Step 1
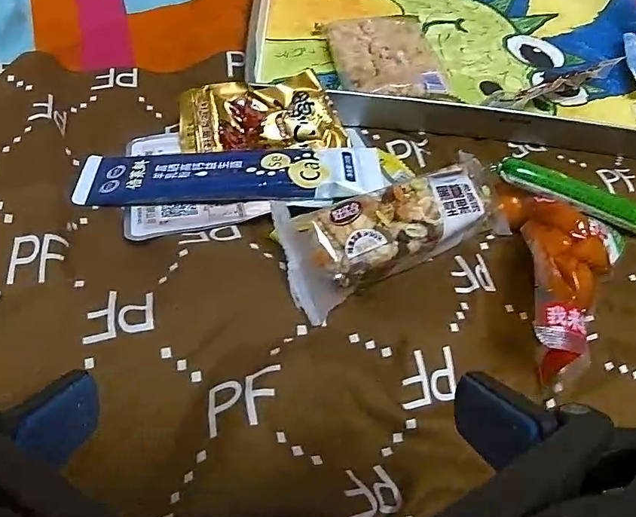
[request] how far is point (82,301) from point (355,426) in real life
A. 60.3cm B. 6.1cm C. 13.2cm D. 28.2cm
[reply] C
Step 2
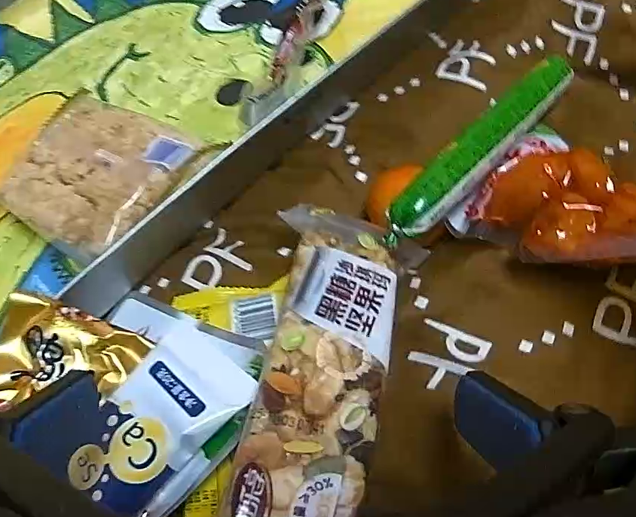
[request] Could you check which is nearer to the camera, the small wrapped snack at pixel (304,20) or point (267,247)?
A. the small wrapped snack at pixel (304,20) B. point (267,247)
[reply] B
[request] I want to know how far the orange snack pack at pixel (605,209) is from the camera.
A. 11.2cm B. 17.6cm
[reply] B
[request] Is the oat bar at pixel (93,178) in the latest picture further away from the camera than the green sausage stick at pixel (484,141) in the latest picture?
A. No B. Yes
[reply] B
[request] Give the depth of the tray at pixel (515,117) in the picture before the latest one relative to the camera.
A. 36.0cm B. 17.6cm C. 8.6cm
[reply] A
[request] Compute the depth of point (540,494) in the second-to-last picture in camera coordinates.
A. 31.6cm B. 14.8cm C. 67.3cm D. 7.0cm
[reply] D
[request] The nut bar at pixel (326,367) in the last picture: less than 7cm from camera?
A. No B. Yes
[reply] A
